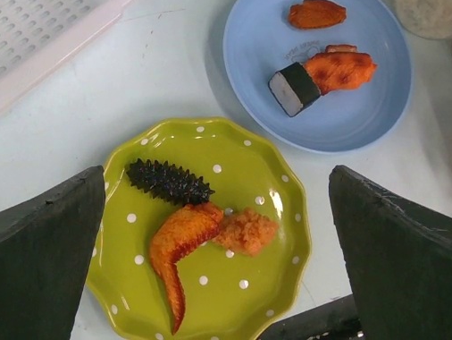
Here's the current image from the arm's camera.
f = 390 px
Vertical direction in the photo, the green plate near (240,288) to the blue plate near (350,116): up.
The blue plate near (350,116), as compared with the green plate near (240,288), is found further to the right in the image.
